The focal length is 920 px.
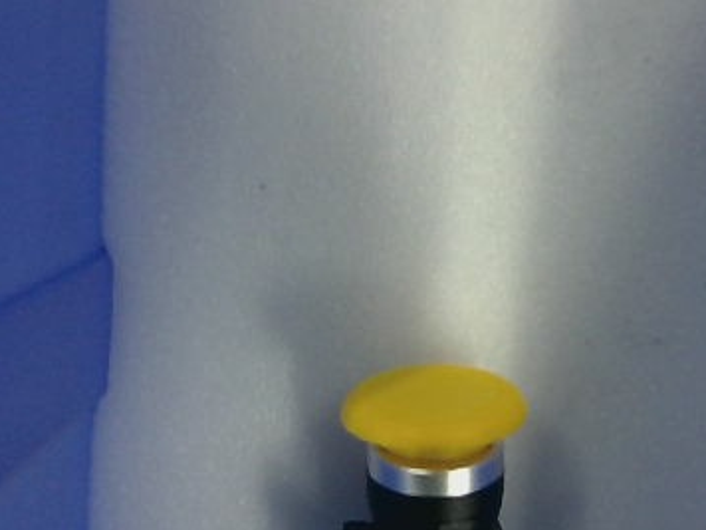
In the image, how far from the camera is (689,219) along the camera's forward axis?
0.200m

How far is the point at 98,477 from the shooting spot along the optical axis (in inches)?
8.65

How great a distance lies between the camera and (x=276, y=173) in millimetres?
205

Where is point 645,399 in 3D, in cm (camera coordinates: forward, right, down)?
(20.8, 6.8, 3.2)

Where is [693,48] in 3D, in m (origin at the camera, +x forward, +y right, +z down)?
(0.194, 0.074, -0.047)

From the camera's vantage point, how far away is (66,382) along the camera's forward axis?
0.627 ft

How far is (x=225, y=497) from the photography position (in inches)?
8.63

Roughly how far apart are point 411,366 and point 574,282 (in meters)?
0.042

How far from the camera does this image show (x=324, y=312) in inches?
8.26

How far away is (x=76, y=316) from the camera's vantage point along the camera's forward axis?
0.632 feet

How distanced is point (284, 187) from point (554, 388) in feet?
0.252

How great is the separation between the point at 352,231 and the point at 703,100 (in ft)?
0.272

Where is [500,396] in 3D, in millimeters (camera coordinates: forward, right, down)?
(193, 31, 28)

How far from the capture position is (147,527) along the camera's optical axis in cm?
22.1

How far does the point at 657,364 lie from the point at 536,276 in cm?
3.5

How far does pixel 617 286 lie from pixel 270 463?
0.090 m

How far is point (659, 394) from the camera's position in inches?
8.19
